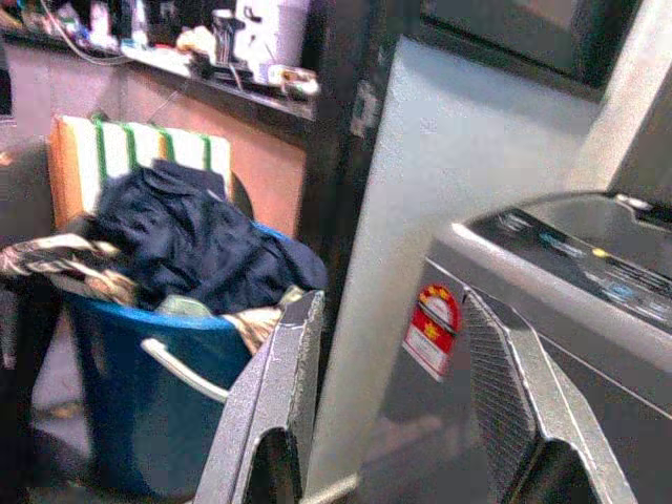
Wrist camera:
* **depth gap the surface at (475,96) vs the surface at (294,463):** 0.589m
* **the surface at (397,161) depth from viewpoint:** 0.627m
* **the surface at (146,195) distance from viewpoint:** 0.562m
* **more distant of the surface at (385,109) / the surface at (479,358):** the surface at (385,109)
